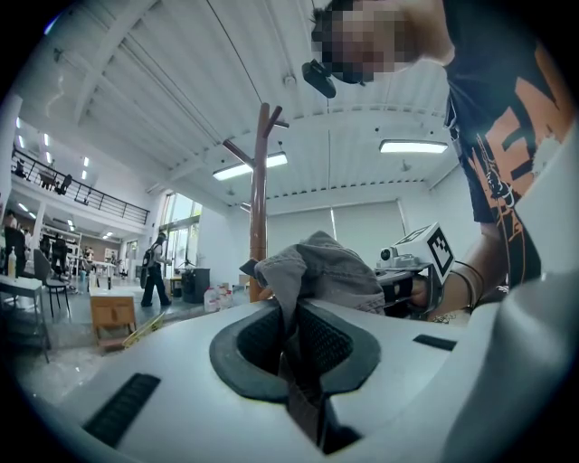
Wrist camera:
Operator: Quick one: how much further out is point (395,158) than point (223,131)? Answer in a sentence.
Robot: Along the optical axis, point (395,158) lies beyond point (223,131) by 0.56 metres.
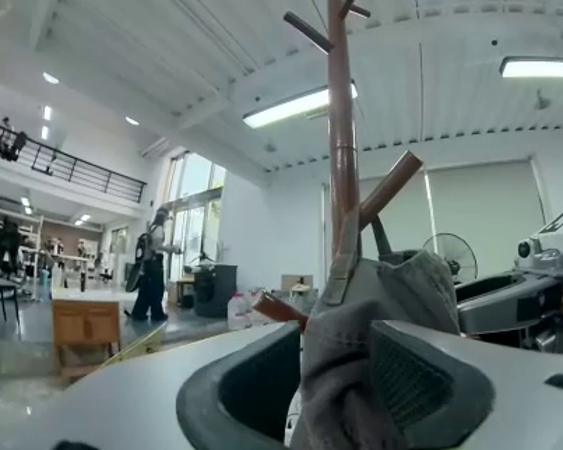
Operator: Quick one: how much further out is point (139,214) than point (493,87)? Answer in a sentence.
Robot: Along the optical axis, point (139,214) lies beyond point (493,87) by 5.31 metres.
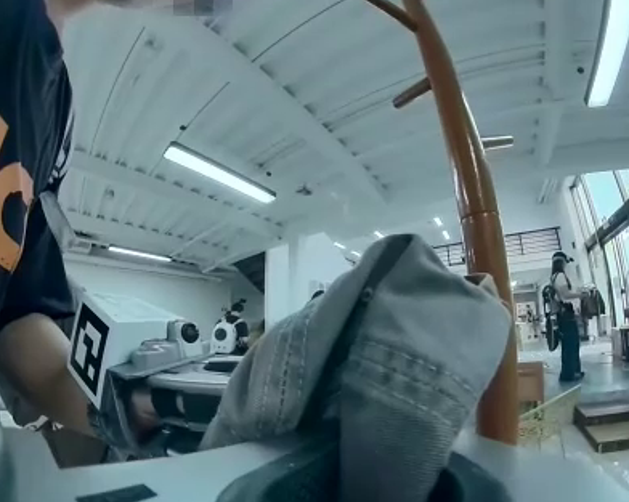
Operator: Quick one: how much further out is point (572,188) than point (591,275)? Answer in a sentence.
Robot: Along the optical axis, point (572,188) lies beyond point (591,275) by 0.68 metres.
